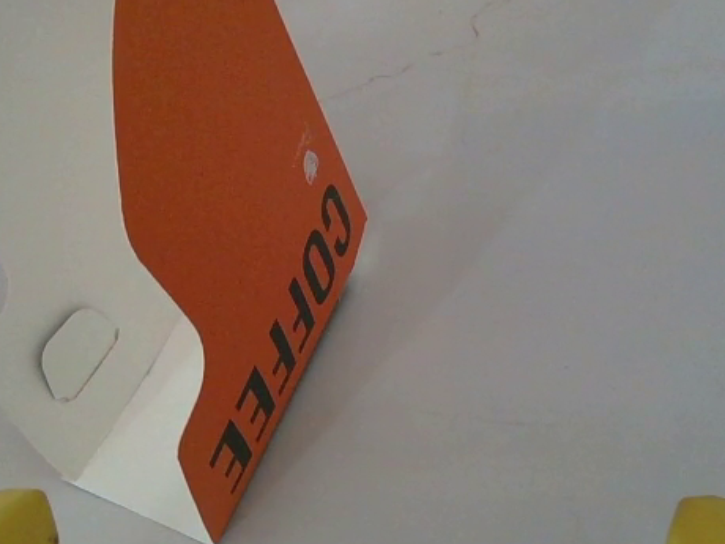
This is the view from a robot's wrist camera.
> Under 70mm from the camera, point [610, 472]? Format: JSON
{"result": false}
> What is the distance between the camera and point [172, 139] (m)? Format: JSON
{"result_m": 0.126}
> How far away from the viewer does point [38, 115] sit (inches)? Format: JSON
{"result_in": 6.3}
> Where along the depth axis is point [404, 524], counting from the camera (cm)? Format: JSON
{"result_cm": 16.3}
